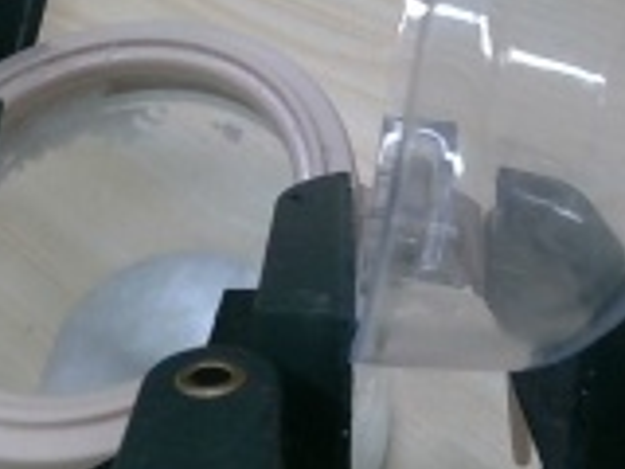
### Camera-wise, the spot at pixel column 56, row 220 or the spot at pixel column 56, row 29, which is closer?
The spot at pixel column 56, row 220 is closer.

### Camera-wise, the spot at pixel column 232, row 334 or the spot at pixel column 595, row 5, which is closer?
The spot at pixel column 595, row 5 is closer.

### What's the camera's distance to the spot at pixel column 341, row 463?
I'd say 0.077m.

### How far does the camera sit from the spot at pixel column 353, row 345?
0.076m from the camera.

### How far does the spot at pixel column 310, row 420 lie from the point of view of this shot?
The spot at pixel column 310, row 420 sits about 0.076m away.

